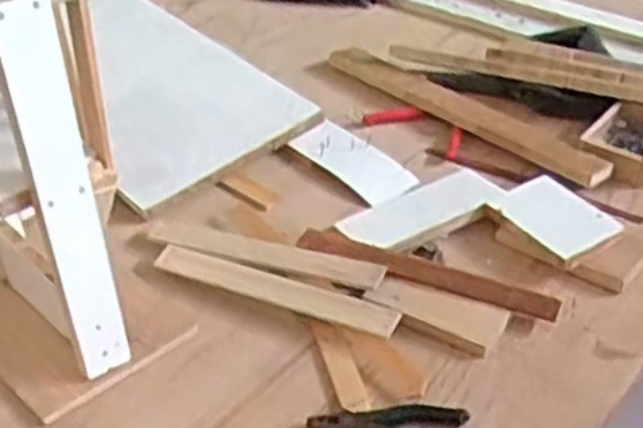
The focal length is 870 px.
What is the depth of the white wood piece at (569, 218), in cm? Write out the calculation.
Edge pixels: (511, 190), (599, 245)
True size ≈ 11.9 cm
Size in the image = √((599 − 511)² + (245 − 190)²) = 104 px
Distance from the camera = focal length × true size ÷ size in the image = 870 × 11.9 ÷ 104 = 99.5 cm
